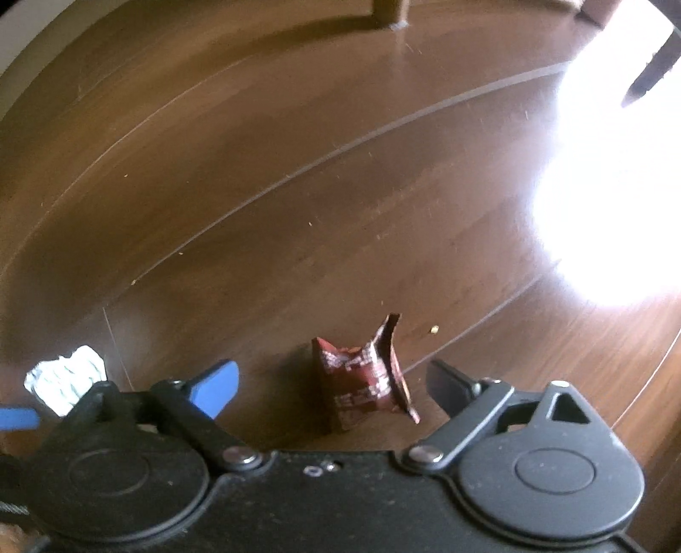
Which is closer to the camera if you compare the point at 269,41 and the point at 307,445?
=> point at 307,445
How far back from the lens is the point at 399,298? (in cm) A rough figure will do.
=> 18
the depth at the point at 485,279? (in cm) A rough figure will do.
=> 17
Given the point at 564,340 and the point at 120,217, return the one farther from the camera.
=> point at 120,217
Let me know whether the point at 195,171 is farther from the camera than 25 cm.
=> No
